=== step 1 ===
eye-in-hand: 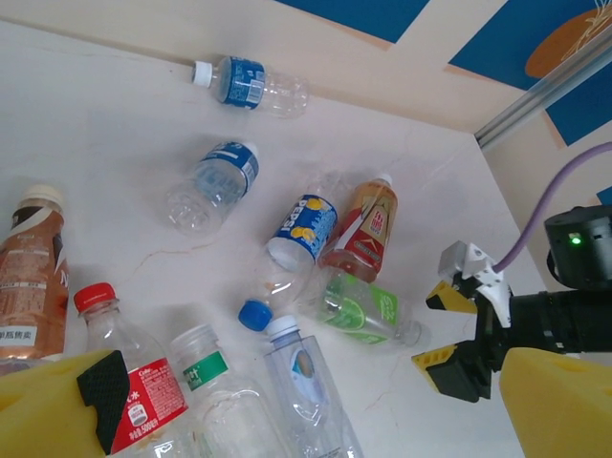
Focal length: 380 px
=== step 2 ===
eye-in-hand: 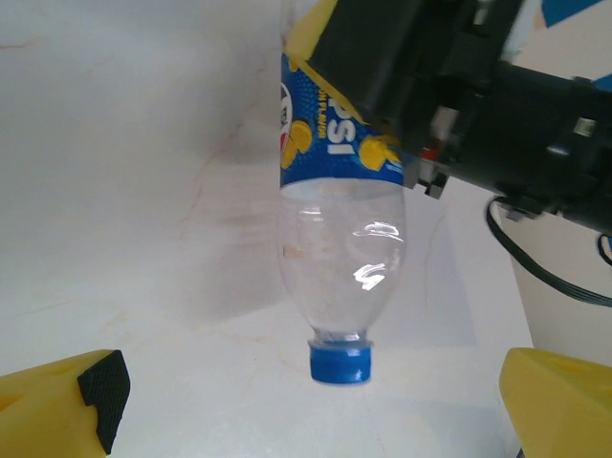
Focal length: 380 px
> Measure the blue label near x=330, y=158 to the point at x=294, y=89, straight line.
Roughly 40 millimeters.
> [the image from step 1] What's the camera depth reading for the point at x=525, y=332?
Depth: 341 millimeters.
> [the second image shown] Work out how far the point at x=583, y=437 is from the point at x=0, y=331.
~190 millimeters
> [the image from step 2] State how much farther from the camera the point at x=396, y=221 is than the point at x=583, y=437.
Around 116 millimeters, I think.
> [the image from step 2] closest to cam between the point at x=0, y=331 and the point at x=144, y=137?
The point at x=0, y=331, by the look of it.
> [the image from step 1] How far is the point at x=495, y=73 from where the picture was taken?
704 millimeters.
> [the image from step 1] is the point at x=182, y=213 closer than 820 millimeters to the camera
yep
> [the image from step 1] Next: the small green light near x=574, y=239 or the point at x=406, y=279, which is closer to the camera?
It's the small green light near x=574, y=239.
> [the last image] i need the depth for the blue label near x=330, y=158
175 millimeters.
